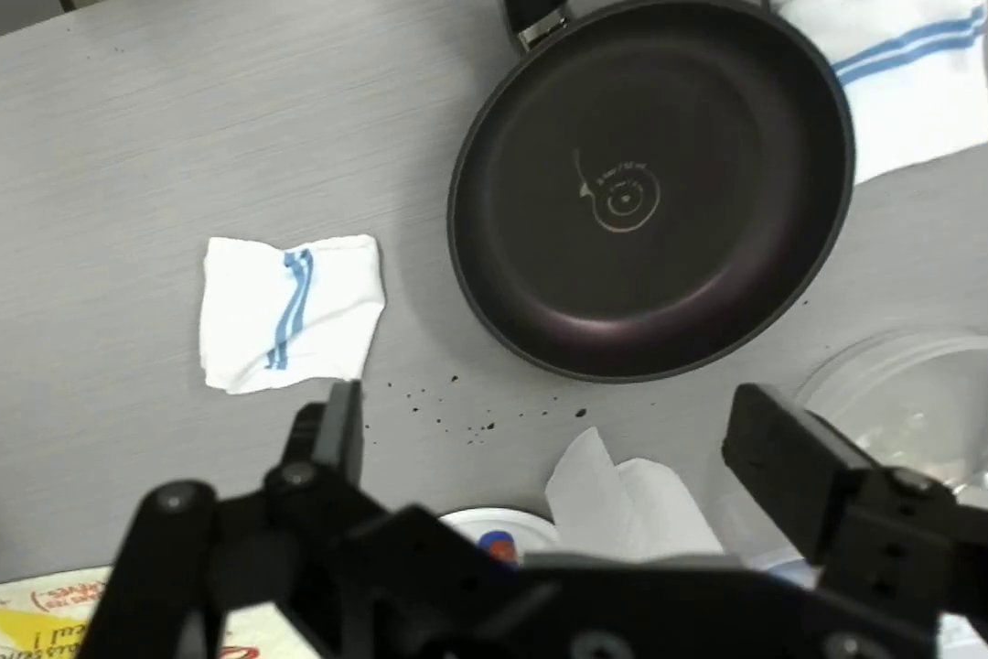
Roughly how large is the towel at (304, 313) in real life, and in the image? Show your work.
Actual size ~ 16.6 cm
Opposite edges: (201, 316), (381, 312)
Size in the image = sqrt((381 - 201)**2 + (316 - 312)**2) = 180 px
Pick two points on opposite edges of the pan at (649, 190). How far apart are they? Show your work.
Actual size ~ 29.6 cm
Opposite edges: (450, 190), (850, 190)
Size in the image = 850 - 450 = 400 px
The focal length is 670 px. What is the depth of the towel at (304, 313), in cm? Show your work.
Distance from the camera = focal length * actual size / size in the image = 670 * 16.6 / 180 = 61.8 cm
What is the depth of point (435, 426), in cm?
68.0
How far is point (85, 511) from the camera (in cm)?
73.3
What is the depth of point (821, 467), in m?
0.128
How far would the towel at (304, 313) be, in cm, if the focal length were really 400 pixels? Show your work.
Distance from the camera = focal length * actual size / size in the image = 400 * 16.6 / 180 = 36.9 cm
